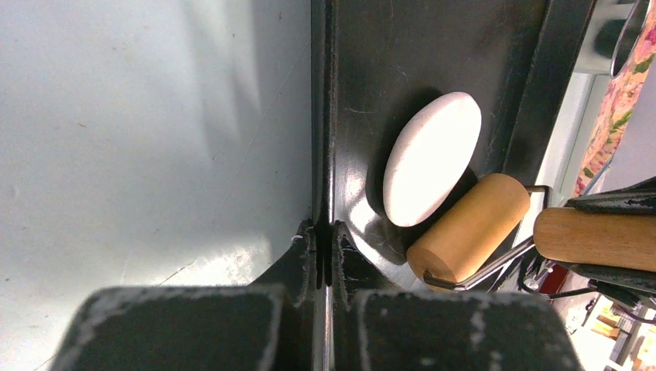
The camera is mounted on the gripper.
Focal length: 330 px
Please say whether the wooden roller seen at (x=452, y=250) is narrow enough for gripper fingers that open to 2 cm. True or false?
false
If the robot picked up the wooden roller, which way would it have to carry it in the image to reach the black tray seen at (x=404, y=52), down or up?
up
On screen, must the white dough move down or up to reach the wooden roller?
down
